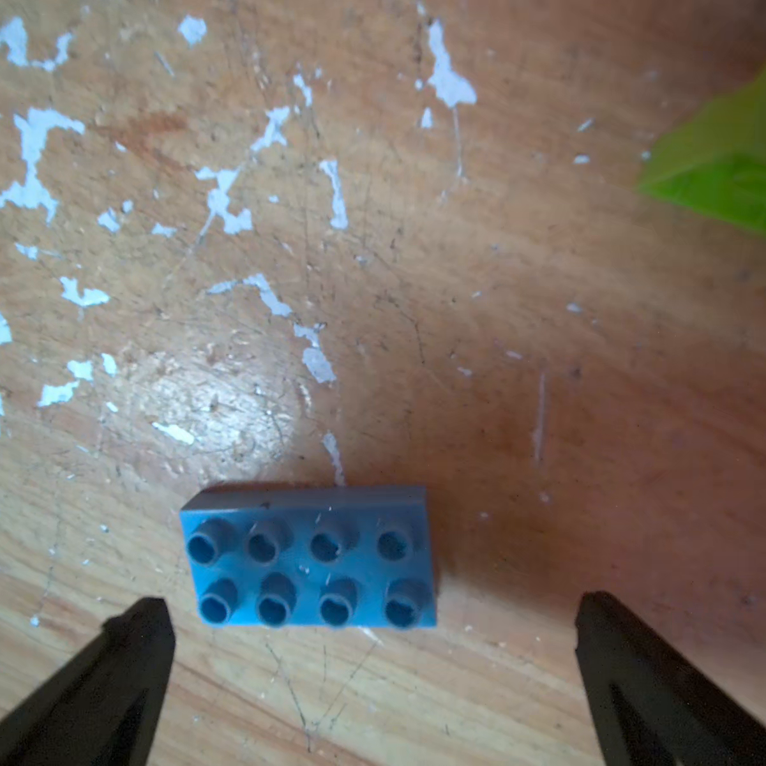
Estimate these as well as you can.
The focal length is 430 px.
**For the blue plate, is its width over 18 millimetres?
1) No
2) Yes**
2) Yes

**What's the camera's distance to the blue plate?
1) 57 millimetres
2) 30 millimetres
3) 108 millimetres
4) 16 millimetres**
3) 108 millimetres

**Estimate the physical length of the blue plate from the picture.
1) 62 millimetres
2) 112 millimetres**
1) 62 millimetres

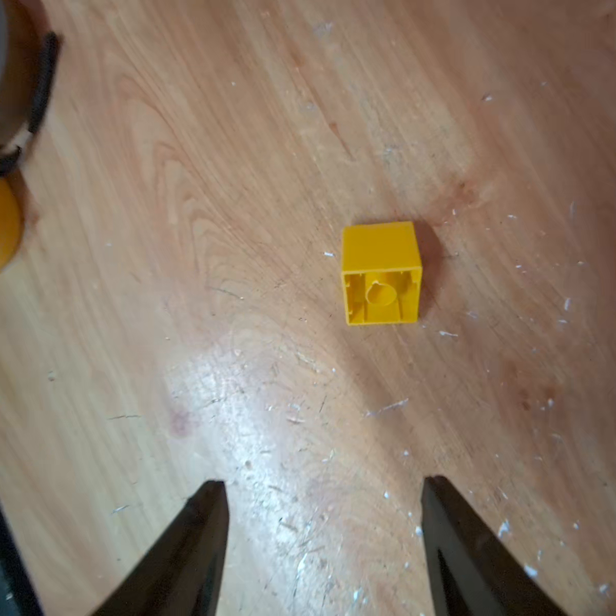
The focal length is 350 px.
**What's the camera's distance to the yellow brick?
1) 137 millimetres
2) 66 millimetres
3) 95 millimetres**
1) 137 millimetres

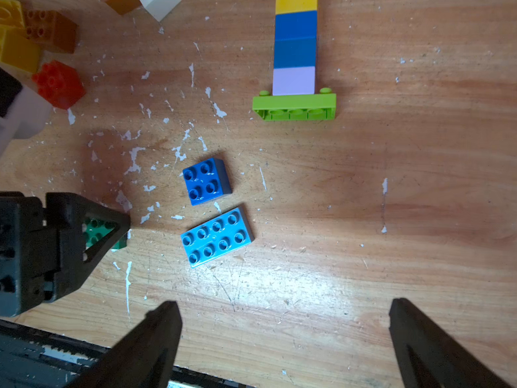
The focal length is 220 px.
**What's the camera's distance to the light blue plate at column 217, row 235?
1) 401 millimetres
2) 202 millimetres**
2) 202 millimetres

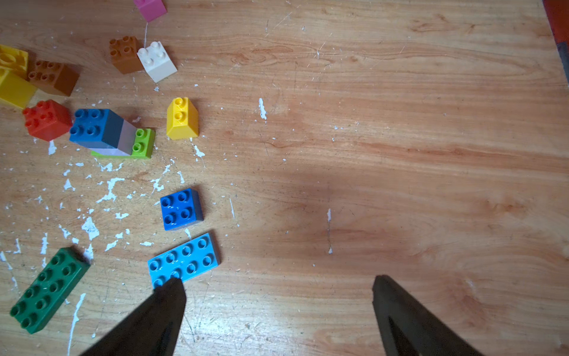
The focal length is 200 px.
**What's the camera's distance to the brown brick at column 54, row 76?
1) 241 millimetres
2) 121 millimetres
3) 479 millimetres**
1) 241 millimetres

